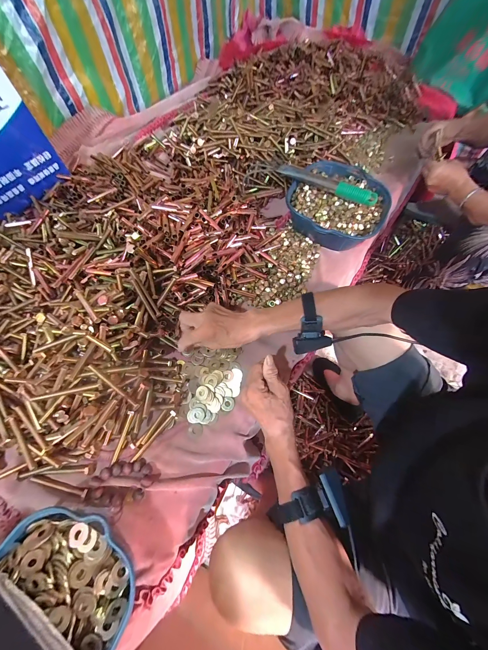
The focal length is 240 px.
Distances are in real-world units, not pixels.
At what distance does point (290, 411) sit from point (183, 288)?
1.039 feet

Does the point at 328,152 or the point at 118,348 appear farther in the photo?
the point at 328,152

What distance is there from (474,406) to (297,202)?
1.746ft

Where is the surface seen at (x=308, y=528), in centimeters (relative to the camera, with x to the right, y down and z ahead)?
(8.4, 26.4, 31.8)

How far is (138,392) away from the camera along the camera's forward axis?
42.9 cm

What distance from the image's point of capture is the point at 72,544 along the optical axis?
0.313 meters

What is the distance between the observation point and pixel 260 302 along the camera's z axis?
54.3 cm

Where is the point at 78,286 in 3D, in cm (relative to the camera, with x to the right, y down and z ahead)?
(-35.1, -8.2, 51.8)

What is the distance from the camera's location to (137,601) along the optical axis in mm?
334

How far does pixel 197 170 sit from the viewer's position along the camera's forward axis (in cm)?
68.9

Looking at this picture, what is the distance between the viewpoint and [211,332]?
425 mm

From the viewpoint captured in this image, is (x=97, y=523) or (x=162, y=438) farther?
(x=162, y=438)

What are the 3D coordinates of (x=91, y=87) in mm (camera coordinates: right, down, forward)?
(-474, -737, 761)

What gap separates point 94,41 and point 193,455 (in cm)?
113.4

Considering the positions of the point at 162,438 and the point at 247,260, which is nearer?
the point at 162,438

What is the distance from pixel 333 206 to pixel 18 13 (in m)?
0.865

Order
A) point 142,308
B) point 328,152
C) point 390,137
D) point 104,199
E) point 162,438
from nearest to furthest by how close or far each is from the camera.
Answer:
point 162,438
point 142,308
point 104,199
point 328,152
point 390,137

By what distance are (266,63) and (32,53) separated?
0.764 m

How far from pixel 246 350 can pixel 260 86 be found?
105.4cm

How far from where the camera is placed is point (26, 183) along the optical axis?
647 mm

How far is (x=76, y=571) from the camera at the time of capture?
1.017 ft

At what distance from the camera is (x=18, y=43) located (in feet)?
1.985

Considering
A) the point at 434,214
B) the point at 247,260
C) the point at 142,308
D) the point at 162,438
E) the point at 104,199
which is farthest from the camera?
the point at 434,214
